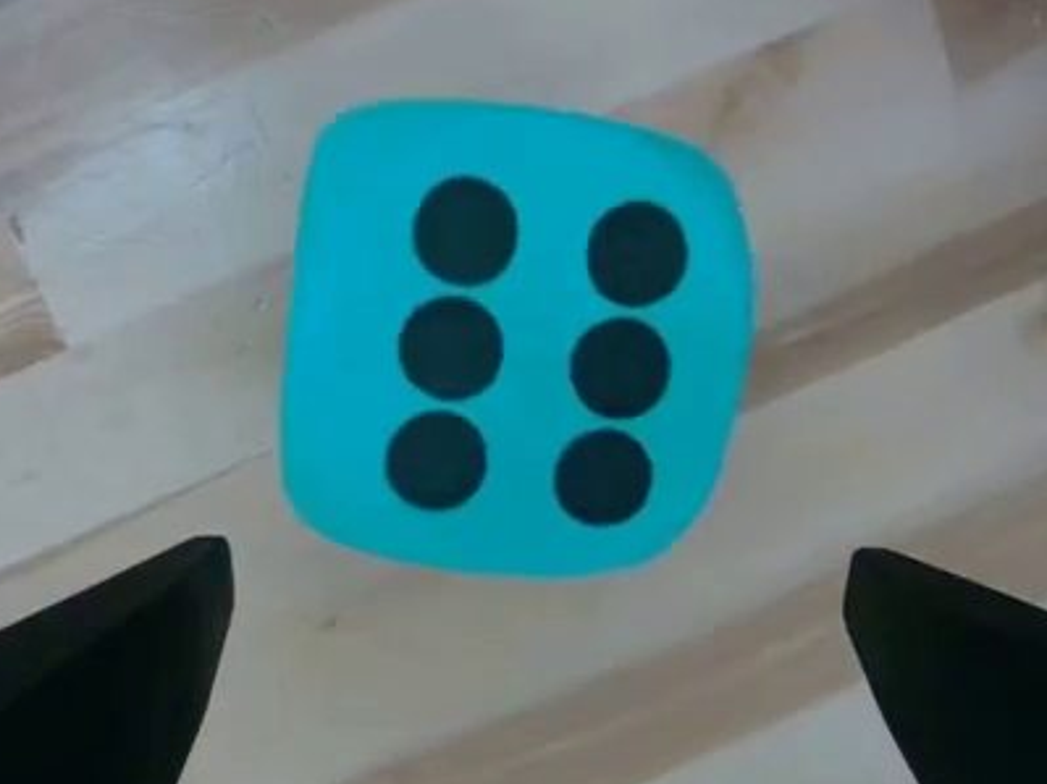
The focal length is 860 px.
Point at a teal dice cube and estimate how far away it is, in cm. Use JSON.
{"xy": [515, 336], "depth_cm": 14.1}
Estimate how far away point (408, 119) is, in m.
0.137
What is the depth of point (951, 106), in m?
0.218
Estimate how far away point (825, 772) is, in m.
0.249
